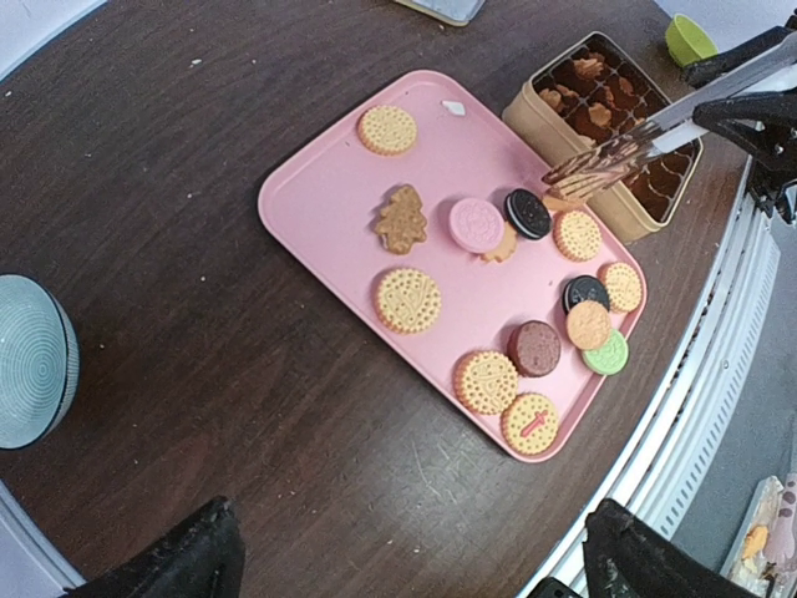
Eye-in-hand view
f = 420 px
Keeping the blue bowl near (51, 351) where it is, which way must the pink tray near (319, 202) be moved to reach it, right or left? left
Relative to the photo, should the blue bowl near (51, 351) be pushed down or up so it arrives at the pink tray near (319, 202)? up
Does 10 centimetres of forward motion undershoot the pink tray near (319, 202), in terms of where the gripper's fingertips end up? yes
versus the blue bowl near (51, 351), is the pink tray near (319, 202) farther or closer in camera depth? farther
